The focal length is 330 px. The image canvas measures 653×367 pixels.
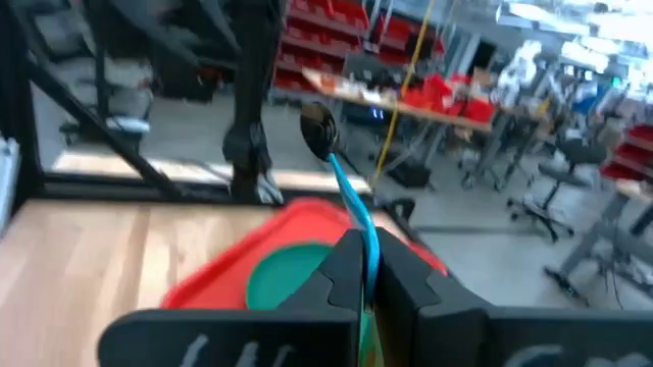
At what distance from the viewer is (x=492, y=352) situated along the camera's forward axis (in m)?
0.036

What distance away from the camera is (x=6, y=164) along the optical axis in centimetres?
47.0

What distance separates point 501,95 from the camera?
322.5 cm

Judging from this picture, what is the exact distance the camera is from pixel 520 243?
2.828 metres

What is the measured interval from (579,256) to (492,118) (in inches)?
55.74

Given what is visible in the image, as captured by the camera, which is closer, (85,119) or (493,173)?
(85,119)

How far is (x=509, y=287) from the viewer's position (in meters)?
2.192

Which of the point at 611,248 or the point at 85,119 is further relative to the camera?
the point at 611,248

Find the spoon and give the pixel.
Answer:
[342, 178]

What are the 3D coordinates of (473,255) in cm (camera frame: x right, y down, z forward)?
(108.8, 52.4, 244.6)

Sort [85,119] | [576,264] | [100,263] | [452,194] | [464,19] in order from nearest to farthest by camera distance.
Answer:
[100,263], [85,119], [576,264], [452,194], [464,19]

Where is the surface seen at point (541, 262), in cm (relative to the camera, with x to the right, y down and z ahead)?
(170.8, 62.0, 261.4)

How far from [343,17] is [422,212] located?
279.5 centimetres

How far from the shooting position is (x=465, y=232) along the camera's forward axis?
107.67 inches

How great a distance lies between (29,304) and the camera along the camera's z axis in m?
0.387

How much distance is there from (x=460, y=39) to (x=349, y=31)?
1811 mm

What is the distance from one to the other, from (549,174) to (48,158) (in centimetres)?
366.6

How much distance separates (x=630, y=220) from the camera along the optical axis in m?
2.381
